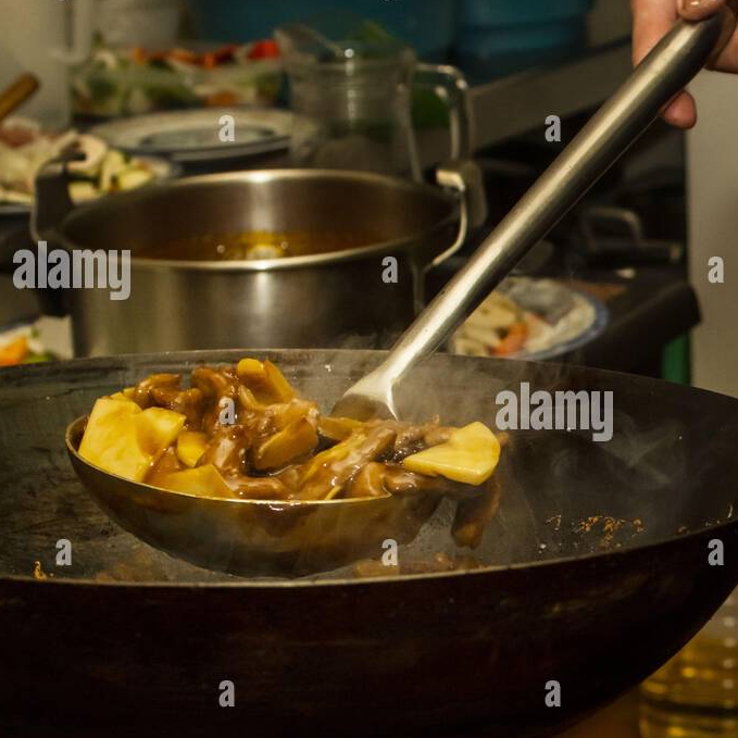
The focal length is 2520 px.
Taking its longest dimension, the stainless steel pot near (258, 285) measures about 25 cm.
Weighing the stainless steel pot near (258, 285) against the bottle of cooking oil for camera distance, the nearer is the stainless steel pot.
